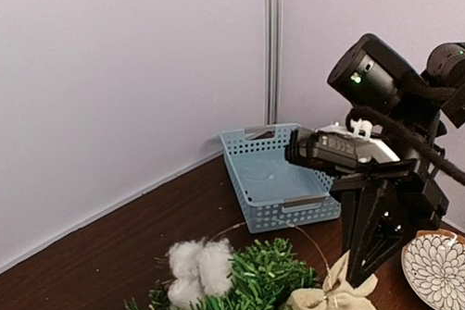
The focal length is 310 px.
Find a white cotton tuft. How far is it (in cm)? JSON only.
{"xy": [214, 256], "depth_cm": 22.4}
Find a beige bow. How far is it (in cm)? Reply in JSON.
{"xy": [342, 303], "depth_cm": 22.9}
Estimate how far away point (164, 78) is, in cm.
64.5
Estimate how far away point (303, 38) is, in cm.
73.0
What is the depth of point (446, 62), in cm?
22.1
